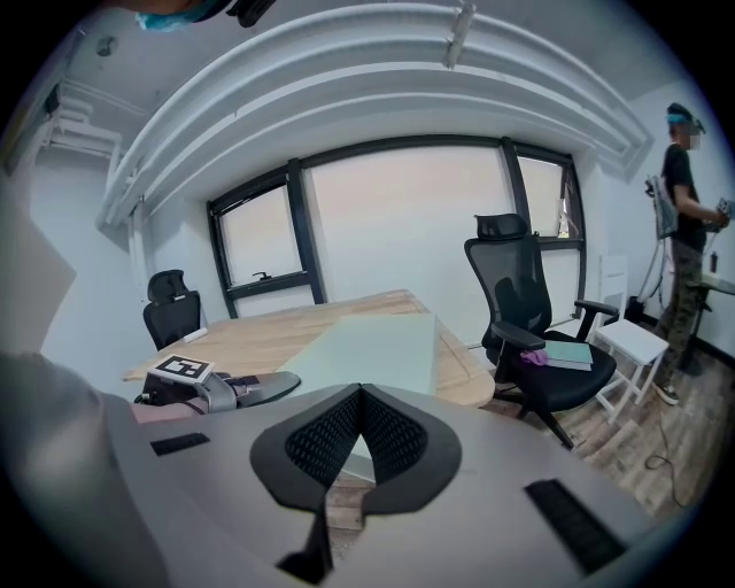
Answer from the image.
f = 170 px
deeper object, pixel [495, 222] vs pixel [253, 358] ... Pixel [495, 222]
dist pixel [470, 288] to pixel [495, 222] ... 52.2 centimeters
pixel [295, 190] depth estimate ... 101.0 centimeters
range pixel [339, 269] to pixel [295, 190] ... 62.2 centimeters
range to pixel [339, 269] ... 119.8 centimeters
pixel [244, 202] range from camera ... 108.4 centimeters
sensor-to-pixel [470, 288] distance ... 115.3 centimeters
pixel [370, 152] range from camera ... 98.3 centimeters
